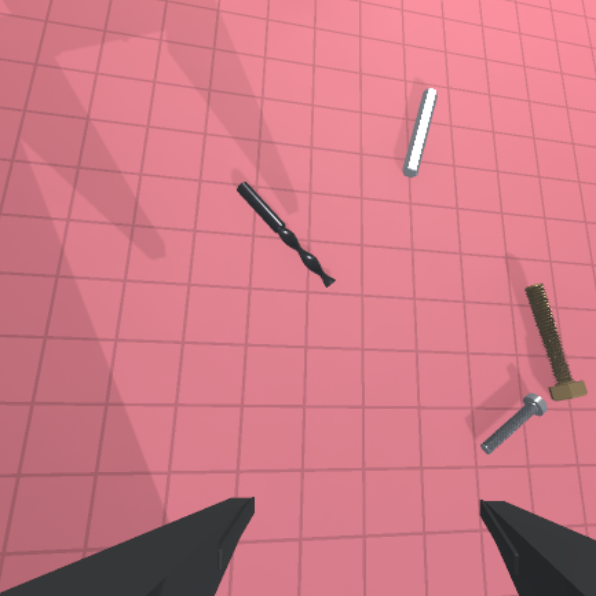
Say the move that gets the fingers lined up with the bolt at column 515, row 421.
Right: 71 millimeters, up: 6 millimeters
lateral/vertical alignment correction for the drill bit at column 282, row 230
Left: 41 millimeters, up: 98 millimeters
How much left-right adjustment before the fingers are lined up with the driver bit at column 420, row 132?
Right: 30 millimeters
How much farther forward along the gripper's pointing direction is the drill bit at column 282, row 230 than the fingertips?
82 millimeters
